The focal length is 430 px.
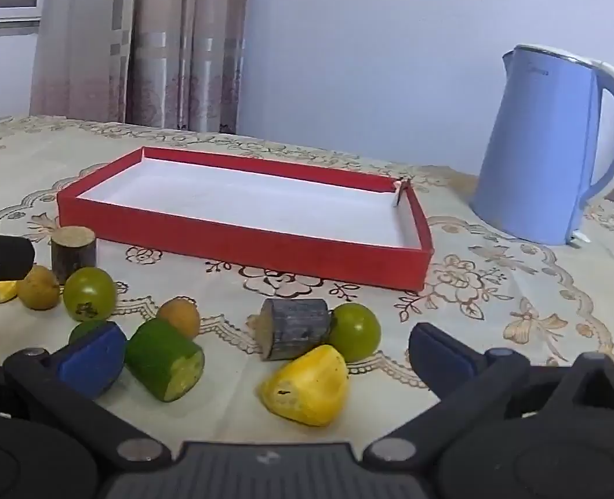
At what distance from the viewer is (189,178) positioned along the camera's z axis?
49.5cm

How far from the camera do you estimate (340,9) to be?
45.71 inches

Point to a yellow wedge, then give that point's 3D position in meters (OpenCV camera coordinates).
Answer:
(306, 393), at (0.001, 0.069, 0.199)

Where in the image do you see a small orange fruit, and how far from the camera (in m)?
(180, 317), 0.240 m

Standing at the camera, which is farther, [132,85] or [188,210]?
[132,85]

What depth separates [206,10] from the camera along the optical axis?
1.083 metres

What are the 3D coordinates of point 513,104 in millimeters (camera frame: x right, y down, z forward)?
(258, -172, 467)

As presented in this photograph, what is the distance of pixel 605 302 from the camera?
35.6 centimetres

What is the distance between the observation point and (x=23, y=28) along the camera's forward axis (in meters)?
0.853

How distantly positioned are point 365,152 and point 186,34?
2.074 feet

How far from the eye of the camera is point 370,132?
1253 millimetres

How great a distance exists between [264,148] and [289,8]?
2.750 ft

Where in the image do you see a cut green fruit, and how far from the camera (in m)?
[165, 361], 0.195 m

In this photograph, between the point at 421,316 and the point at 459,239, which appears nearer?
the point at 421,316

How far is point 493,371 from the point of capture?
0.083 metres

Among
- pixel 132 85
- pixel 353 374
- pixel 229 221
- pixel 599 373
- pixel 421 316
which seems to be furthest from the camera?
pixel 132 85

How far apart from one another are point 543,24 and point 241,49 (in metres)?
0.965

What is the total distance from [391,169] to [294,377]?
1.687 ft

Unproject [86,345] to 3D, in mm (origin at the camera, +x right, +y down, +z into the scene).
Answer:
(-58, 27, 103)

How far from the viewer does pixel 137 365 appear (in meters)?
0.201
